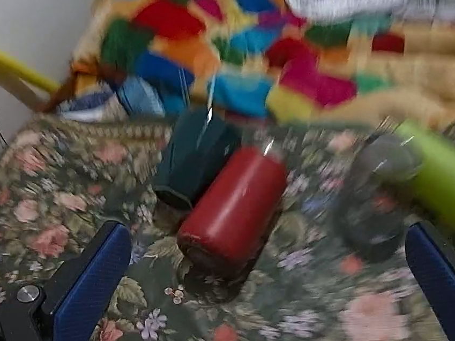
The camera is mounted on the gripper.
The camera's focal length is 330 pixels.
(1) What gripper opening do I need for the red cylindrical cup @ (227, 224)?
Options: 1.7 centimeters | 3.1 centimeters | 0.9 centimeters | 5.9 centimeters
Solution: 5.9 centimeters
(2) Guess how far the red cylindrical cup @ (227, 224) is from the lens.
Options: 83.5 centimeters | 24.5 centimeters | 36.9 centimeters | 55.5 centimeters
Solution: 24.5 centimeters
